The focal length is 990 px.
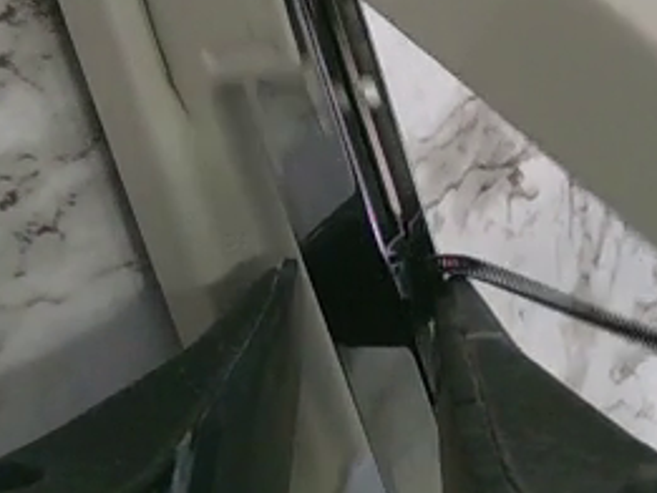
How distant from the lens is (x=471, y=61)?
0.113m

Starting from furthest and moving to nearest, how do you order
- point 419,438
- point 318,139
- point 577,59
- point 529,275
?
point 529,275, point 419,438, point 318,139, point 577,59

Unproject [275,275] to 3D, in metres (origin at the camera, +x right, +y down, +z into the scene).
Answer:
(-0.007, 0.004, 0.141)

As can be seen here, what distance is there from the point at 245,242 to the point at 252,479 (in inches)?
1.87

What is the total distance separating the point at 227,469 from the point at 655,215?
0.178 ft

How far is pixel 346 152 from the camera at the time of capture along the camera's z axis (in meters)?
0.140

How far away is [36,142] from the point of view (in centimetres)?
13.6

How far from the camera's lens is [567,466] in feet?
0.252

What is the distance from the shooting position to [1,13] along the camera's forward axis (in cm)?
13.1

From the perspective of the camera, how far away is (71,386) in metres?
0.142

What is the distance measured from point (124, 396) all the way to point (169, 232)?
0.154ft

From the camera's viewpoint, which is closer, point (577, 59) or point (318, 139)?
point (577, 59)

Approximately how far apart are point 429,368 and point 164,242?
0.145ft

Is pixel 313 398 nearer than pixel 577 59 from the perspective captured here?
No

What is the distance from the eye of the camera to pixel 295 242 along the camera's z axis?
0.150m

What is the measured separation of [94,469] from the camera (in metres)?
0.079

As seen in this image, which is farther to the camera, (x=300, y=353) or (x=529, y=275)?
(x=529, y=275)

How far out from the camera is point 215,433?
8.9 cm

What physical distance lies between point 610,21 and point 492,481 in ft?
0.177

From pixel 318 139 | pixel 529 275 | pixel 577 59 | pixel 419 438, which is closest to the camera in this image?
pixel 577 59

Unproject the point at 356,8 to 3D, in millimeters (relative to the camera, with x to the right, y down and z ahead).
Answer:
(4, -32, 132)

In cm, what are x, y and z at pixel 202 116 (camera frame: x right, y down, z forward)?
(-1.7, -1.8, 13.9)
